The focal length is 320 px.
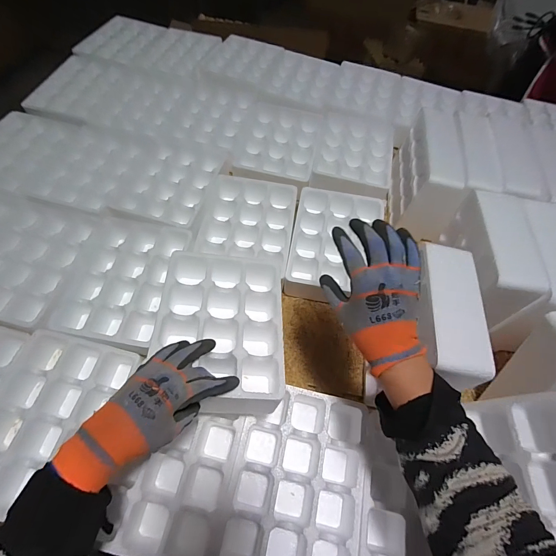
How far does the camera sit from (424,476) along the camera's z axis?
0.336 metres

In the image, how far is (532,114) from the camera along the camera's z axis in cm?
94.6

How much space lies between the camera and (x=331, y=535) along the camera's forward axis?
1.421 ft

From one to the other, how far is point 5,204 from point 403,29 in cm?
187.7

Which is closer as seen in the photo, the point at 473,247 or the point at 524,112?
the point at 473,247

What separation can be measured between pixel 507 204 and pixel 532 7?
5.960 ft

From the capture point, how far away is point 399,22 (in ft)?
5.339

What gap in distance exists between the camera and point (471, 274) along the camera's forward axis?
430mm

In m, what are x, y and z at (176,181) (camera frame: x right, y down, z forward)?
(-0.224, -0.213, 0.718)

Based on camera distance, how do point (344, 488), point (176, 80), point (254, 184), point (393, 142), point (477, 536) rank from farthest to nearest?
1. point (176, 80)
2. point (393, 142)
3. point (254, 184)
4. point (344, 488)
5. point (477, 536)

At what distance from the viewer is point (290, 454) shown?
1.745 feet

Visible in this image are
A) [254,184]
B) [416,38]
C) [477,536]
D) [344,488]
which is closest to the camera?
[477,536]

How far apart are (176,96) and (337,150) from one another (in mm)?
460

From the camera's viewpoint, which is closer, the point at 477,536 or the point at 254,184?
the point at 477,536

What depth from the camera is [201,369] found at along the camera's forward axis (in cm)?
40.6

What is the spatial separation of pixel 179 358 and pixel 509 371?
49.9cm

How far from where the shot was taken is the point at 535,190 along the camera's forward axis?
60.8 centimetres

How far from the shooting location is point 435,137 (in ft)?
2.122

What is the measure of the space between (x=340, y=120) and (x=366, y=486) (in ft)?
2.666

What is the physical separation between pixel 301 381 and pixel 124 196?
0.527m

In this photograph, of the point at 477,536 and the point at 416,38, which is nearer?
the point at 477,536

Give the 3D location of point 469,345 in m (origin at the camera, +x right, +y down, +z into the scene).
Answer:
(0.224, 0.078, 0.379)

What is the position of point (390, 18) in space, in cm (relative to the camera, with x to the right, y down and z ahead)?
(56.5, -130.7, 163.6)
